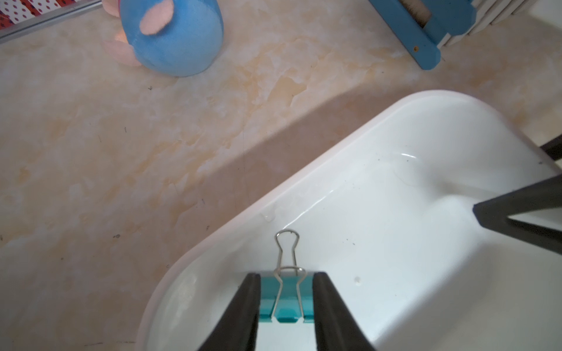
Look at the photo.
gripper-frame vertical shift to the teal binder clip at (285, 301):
down: 0.050 m
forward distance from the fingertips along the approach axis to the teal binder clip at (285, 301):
0.023 m
